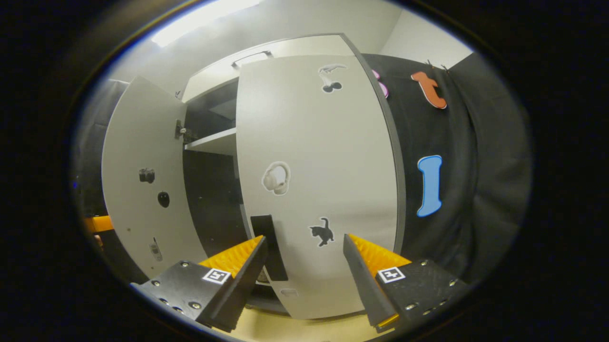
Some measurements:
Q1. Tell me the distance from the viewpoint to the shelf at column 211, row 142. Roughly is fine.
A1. 35 centimeters

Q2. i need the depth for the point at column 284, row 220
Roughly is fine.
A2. 25 centimeters

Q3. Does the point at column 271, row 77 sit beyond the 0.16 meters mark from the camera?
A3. Yep

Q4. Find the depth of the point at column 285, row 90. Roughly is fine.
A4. 25 centimeters

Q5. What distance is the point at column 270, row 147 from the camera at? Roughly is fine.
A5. 25 centimeters

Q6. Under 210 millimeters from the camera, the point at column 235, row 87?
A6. Nope

